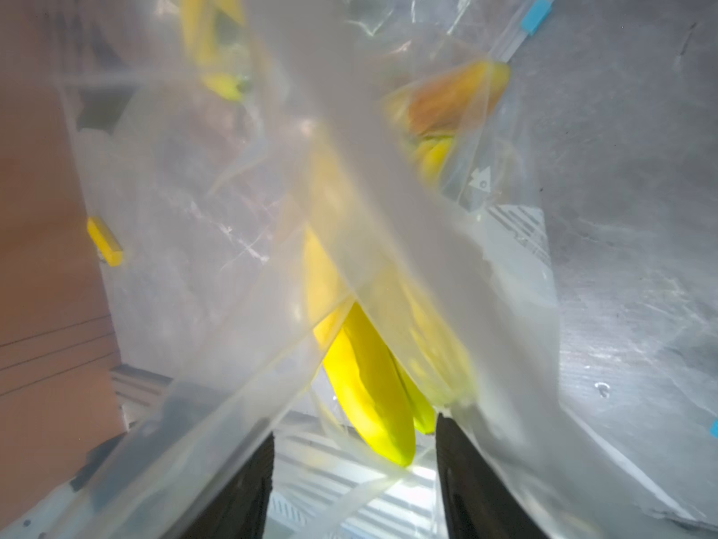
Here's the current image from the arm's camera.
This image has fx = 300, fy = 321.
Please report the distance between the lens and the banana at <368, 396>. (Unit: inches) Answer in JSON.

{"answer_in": 6.4}

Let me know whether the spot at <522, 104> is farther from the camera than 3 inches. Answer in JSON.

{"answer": true}

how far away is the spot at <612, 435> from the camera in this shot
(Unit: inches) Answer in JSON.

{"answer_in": 7.5}

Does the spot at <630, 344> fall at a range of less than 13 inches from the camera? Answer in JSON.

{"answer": true}

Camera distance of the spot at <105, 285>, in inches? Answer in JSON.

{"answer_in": 22.4}

